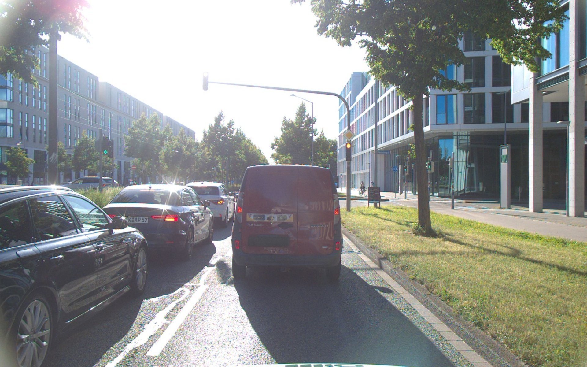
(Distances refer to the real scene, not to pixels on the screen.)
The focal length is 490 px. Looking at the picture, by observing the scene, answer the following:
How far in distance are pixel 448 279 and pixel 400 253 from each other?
252 centimetres

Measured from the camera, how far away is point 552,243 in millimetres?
13087

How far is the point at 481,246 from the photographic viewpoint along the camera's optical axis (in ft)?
36.0

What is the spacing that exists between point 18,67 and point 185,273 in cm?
1032

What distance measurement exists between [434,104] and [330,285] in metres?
45.1

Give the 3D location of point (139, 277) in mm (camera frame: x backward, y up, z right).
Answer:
(-6396, -1196, -2062)

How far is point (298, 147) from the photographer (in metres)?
66.8

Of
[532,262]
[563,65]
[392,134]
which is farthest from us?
[392,134]

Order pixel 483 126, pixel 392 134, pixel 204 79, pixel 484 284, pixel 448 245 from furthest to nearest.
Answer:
pixel 392 134, pixel 483 126, pixel 204 79, pixel 448 245, pixel 484 284

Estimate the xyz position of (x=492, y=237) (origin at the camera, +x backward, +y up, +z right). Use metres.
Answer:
(-13.50, -1.49, 5.30)

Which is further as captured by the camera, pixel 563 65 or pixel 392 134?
pixel 392 134

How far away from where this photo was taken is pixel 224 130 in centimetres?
6757

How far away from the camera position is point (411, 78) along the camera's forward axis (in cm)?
1302

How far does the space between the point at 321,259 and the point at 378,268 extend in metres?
2.04

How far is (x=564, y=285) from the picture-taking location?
6946 millimetres

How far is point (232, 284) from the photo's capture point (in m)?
7.42

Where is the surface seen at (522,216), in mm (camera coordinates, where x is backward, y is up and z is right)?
(-24424, -1704, 11096)

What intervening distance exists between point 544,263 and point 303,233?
459 cm

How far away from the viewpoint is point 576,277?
304 inches

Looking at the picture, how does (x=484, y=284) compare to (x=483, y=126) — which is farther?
(x=483, y=126)

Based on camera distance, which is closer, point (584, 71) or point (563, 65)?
point (584, 71)

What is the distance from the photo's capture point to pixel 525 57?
12306 millimetres

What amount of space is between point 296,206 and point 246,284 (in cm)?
137
